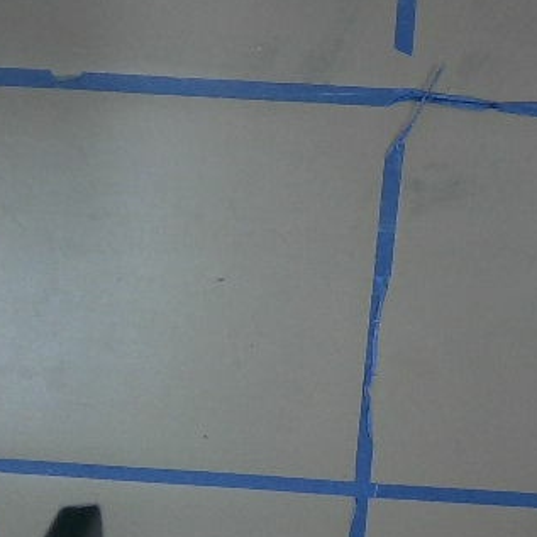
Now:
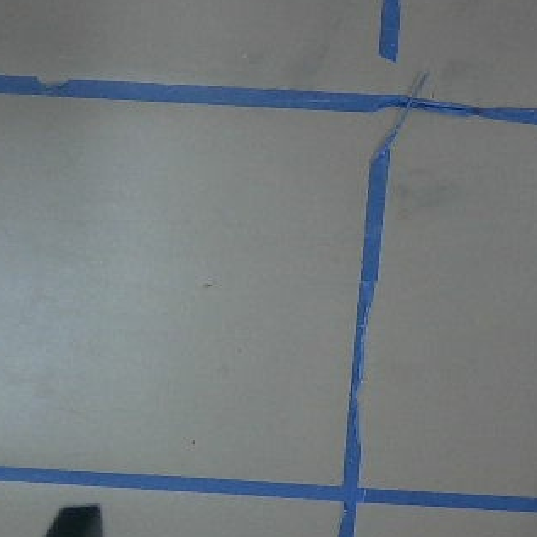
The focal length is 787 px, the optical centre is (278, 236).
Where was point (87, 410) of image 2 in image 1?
[99, 404]
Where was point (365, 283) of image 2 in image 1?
[378, 278]
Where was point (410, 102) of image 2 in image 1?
[425, 96]
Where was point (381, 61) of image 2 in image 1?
[397, 55]
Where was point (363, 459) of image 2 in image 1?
[375, 455]
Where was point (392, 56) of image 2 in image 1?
[407, 50]
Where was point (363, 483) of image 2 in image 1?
[375, 478]
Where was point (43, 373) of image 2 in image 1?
[55, 367]
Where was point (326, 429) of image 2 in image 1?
[338, 424]
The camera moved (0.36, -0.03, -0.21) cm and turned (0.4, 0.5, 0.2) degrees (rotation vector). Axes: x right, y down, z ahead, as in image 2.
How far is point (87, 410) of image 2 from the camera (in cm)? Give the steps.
In image 1: (99, 404)
Lens distortion: small
With the camera's turn undone = (99, 404) rotated by (-0.4, -0.5, -0.2) degrees = (92, 411)
Disparity in x = 92 − 87 = 5 px, too small to triangulate
Depth by eye ≈ 46.8 cm
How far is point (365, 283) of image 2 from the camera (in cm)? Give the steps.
In image 1: (378, 278)
Lens distortion: small
With the camera's turn undone = (378, 278) rotated by (-0.4, -0.5, -0.2) degrees = (371, 283)
Disparity in x = 371 − 365 = 6 px, too small to triangulate
Depth by eye ≈ 44.8 cm
